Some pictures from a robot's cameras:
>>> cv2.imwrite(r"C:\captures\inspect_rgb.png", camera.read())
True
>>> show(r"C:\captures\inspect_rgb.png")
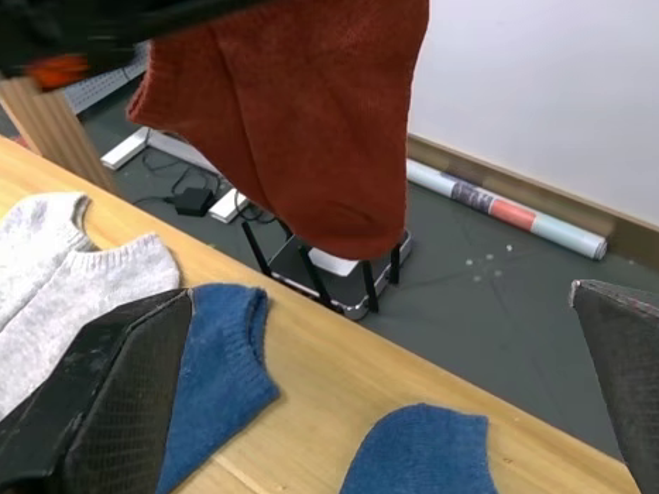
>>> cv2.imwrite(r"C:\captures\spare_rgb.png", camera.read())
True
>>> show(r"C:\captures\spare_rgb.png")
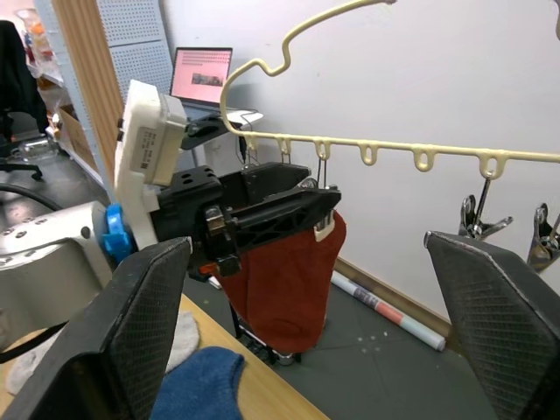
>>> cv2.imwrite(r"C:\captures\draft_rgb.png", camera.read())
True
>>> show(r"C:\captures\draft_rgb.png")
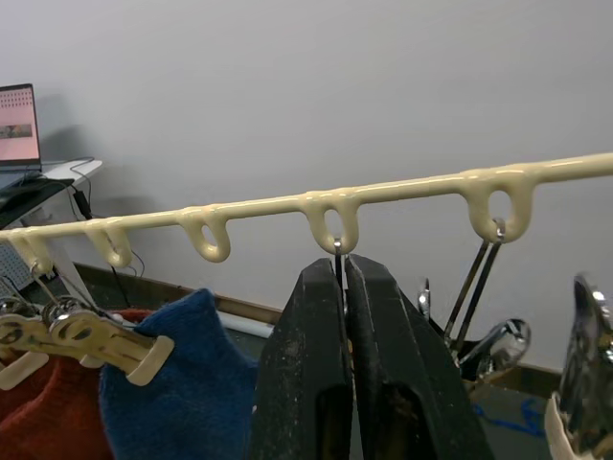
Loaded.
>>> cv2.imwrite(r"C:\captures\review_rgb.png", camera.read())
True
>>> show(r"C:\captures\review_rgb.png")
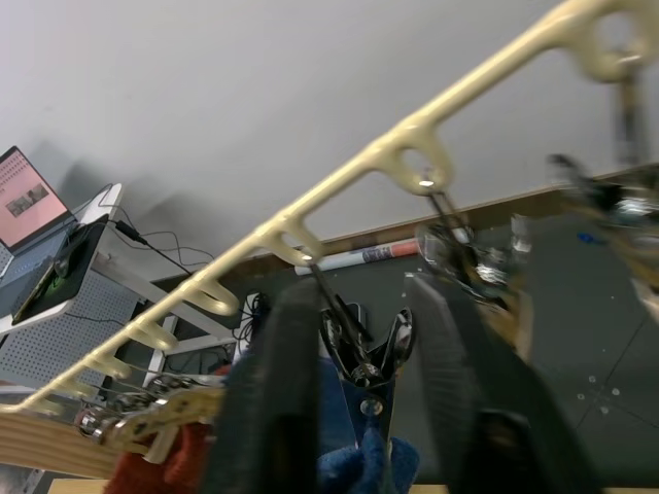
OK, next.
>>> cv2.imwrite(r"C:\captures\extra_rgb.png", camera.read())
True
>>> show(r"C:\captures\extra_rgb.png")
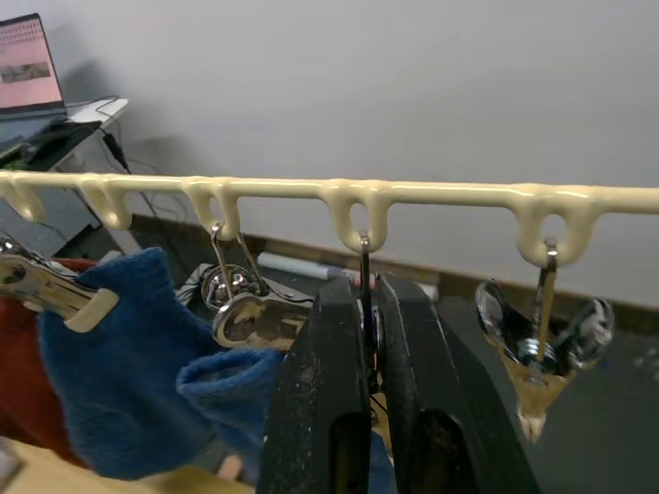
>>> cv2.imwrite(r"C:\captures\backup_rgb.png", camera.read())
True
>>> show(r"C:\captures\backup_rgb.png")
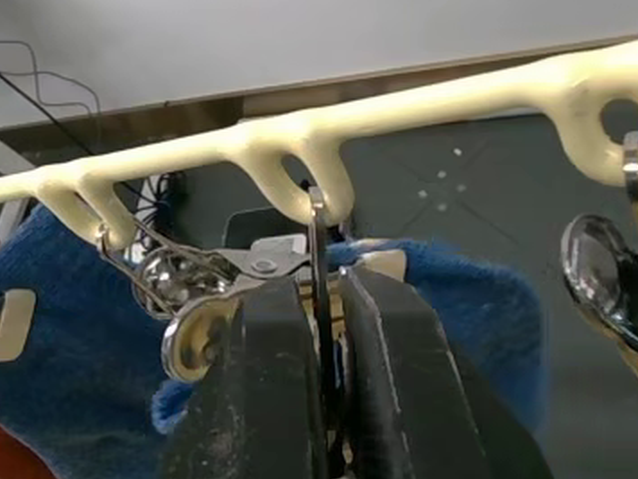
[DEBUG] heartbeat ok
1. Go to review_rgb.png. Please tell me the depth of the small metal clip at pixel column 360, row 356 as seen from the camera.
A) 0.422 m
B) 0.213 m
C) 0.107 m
C)
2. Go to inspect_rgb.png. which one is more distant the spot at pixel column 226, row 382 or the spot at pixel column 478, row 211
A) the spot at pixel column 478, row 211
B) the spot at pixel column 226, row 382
A)
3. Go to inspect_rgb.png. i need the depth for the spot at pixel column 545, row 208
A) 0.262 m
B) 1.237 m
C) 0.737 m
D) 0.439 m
B)
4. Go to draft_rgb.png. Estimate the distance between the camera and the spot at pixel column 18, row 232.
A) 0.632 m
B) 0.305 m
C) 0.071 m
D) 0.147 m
D)
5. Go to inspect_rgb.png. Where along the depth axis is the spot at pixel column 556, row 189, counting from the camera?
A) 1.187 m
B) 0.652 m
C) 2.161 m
A)
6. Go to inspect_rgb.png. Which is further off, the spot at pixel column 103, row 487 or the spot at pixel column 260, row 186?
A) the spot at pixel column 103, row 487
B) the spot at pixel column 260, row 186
B)
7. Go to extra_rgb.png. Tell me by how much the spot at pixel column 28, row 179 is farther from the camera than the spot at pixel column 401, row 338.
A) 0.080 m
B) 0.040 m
A)
